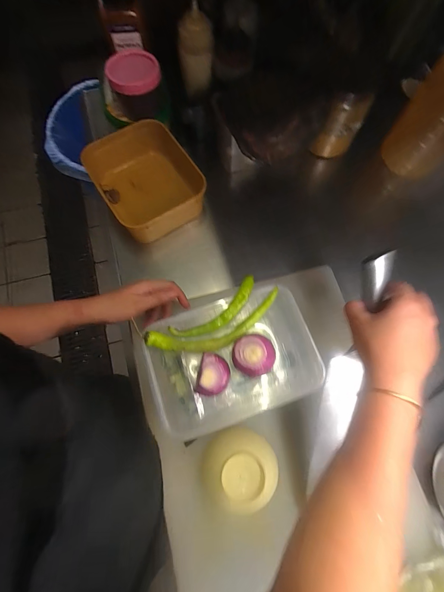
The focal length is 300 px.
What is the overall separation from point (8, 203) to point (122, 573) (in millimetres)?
2087

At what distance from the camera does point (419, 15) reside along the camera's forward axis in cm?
53.5

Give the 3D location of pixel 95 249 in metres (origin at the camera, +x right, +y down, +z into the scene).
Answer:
(-0.675, -0.250, 1.599)

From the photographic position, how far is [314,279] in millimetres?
508

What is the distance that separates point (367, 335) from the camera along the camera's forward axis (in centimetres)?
30.7

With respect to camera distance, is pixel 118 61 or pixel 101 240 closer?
pixel 118 61

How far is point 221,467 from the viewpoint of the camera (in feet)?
1.253

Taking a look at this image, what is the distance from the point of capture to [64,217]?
169.6 cm

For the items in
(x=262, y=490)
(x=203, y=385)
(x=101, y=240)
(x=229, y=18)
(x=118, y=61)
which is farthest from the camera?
(x=101, y=240)

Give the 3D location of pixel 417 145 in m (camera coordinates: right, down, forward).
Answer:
(0.361, -0.276, 0.550)

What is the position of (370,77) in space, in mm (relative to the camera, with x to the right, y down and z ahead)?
(316, -463, 634)

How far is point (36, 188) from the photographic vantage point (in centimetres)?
178.7

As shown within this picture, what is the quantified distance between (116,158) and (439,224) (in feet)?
2.269

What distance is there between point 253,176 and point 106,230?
119.7 centimetres

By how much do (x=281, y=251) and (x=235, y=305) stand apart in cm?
46.5

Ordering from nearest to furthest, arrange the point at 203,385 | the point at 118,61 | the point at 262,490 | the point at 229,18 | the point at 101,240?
the point at 203,385, the point at 262,490, the point at 118,61, the point at 229,18, the point at 101,240

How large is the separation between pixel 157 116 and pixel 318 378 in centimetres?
56.3

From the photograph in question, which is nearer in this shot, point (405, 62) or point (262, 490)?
point (262, 490)

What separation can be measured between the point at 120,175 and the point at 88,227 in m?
1.183

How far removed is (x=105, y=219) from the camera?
1.607 meters

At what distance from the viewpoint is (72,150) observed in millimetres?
1125

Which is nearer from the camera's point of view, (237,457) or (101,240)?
(237,457)

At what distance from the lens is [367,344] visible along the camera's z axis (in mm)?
305
